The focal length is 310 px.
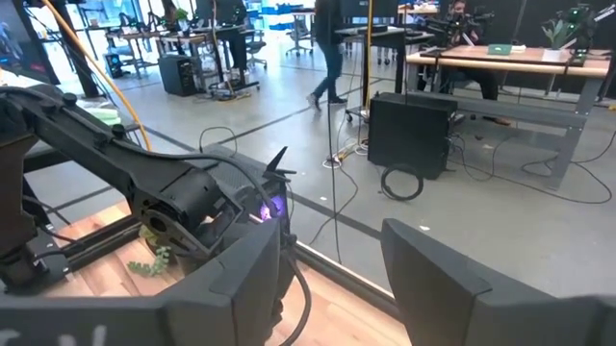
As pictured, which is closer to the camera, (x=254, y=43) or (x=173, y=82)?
(x=173, y=82)

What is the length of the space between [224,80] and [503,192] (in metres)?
4.219

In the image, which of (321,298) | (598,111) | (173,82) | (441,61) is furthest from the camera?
(173,82)

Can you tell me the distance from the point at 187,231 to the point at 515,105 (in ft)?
8.335

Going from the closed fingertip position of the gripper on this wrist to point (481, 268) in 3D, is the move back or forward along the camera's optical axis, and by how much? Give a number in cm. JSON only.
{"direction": "back", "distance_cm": 4.1}

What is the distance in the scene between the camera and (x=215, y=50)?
15.106 ft

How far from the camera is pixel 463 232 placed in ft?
6.156

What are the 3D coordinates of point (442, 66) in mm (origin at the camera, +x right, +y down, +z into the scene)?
(1097, -869, 2485)

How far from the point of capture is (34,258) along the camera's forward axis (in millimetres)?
561

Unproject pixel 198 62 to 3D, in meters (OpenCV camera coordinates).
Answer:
(-1.686, -1.771, 4.899)

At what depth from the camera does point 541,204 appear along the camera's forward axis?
206.0cm

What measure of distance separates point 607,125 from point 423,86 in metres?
2.080

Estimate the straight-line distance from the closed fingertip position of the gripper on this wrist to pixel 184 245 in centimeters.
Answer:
24.1

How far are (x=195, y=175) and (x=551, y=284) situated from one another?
6.136 feet

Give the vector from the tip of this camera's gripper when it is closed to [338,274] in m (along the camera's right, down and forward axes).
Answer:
(0.048, 0.160, 0.448)

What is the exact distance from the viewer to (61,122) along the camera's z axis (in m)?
0.316

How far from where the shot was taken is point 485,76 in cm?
254.5

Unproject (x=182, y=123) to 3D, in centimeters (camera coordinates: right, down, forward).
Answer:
(-153.2, -64.1, 386.7)

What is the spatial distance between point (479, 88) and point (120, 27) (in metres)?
5.230

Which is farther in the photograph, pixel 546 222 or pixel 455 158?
pixel 455 158

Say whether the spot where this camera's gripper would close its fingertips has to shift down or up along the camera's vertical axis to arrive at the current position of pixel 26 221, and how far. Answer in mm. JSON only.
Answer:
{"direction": "down", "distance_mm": 58}

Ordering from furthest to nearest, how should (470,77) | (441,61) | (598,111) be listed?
(598,111) > (470,77) > (441,61)

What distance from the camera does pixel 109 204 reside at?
7.696 feet

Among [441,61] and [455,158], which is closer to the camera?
[441,61]

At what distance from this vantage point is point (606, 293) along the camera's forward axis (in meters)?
1.469

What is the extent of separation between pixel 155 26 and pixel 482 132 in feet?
16.204

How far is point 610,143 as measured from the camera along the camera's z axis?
2739 mm
